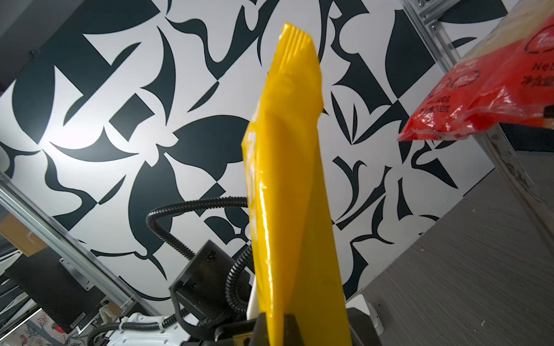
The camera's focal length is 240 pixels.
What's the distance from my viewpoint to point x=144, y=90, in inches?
23.4 in

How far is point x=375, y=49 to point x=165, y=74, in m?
0.518 m

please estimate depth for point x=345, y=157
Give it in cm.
65.9 cm

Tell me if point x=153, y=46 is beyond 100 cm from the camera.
no

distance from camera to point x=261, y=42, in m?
0.603 m

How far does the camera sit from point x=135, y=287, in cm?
66.3 cm

